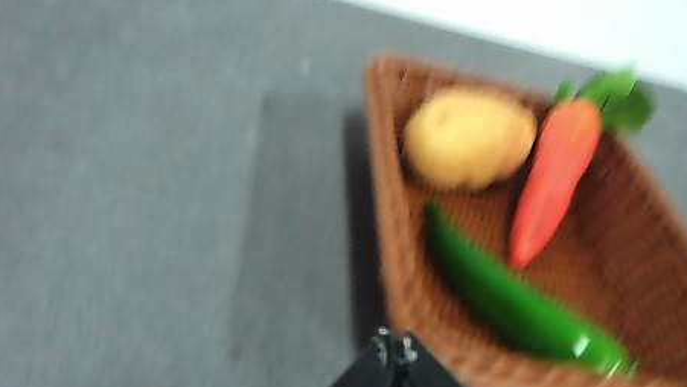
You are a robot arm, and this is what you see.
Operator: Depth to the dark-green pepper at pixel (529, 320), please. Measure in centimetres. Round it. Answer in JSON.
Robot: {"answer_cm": 34}
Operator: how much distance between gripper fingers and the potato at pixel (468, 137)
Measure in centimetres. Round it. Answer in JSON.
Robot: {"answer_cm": 32}
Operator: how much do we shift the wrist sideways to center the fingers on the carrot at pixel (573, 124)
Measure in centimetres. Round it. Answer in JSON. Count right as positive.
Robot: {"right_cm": 12}
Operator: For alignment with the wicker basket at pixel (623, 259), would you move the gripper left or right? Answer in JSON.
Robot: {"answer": "right"}
